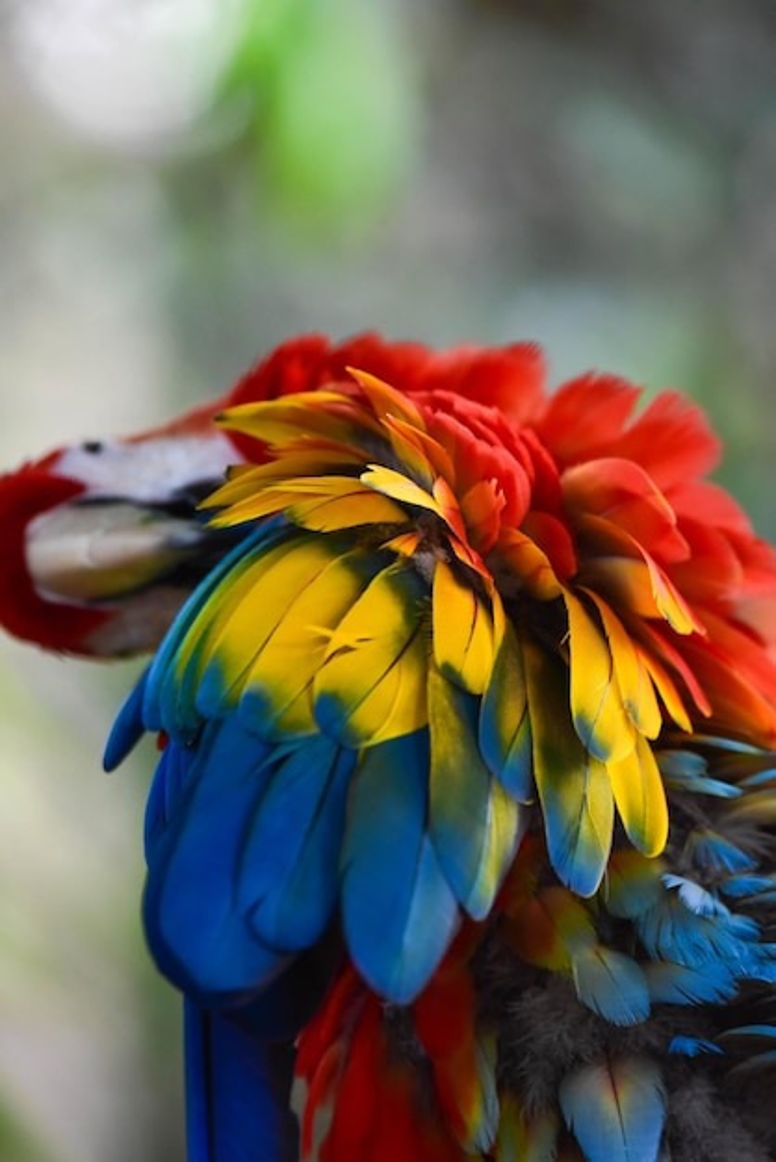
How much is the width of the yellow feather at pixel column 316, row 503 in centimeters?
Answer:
Roughly 1.7 centimetres.
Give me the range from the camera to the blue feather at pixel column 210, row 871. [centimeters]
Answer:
Roughly 51.0 centimetres.
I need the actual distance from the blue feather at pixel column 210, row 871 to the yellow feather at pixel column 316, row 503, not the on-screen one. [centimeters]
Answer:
Roughly 12.4 centimetres.
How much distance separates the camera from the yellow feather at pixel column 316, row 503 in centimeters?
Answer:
Roughly 56.1 centimetres.
